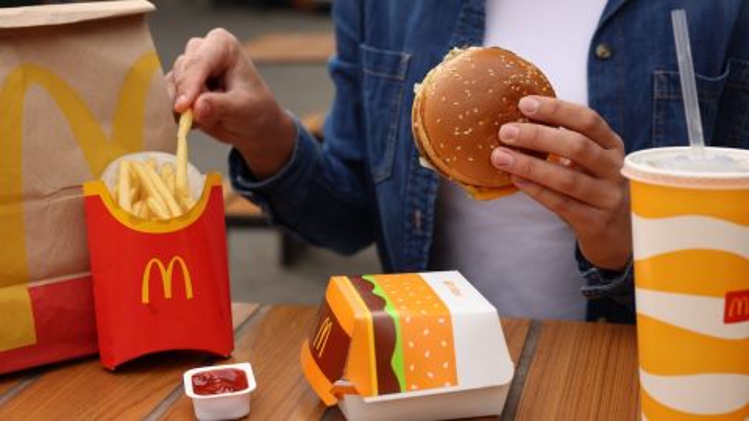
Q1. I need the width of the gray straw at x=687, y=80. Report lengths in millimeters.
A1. I'd estimate 7 millimeters.

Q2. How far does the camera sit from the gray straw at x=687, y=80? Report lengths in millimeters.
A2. About 945 millimeters from the camera.

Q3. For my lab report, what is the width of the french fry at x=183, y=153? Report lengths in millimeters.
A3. Approximately 7 millimeters.

